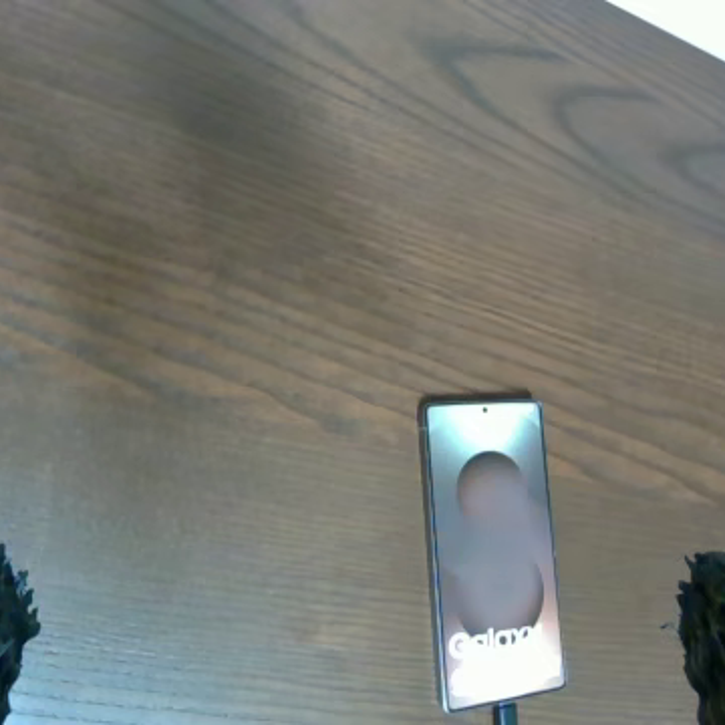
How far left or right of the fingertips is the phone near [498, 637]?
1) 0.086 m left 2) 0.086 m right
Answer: 2
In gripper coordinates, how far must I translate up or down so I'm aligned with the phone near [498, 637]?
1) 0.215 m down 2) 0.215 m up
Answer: 1
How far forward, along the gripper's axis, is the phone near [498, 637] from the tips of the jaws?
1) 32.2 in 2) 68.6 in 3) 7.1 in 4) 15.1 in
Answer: 3
